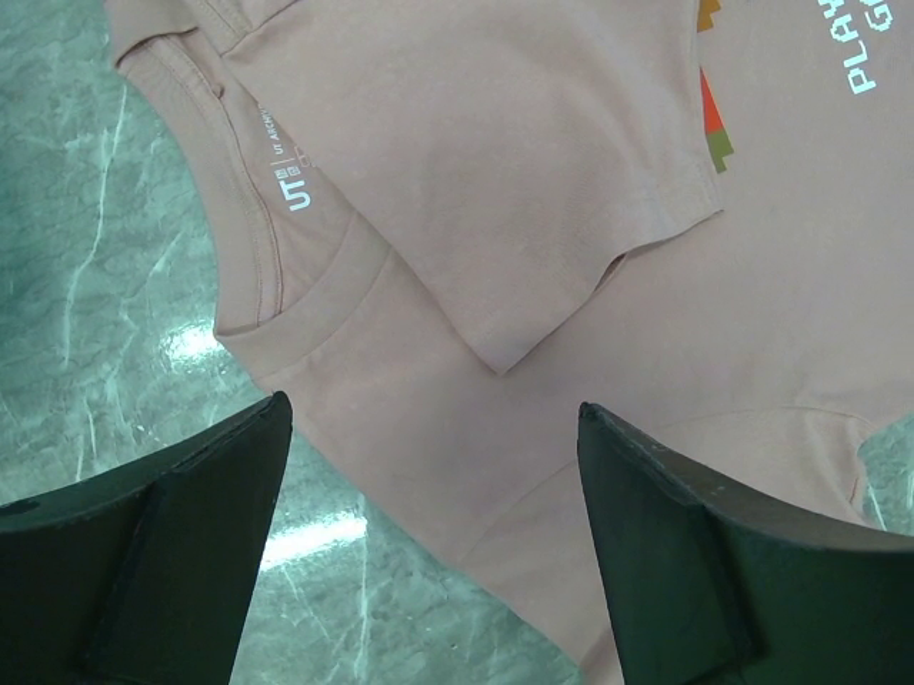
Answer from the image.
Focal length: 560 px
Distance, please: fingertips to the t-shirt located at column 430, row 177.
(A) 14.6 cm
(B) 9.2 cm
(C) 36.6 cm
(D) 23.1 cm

A

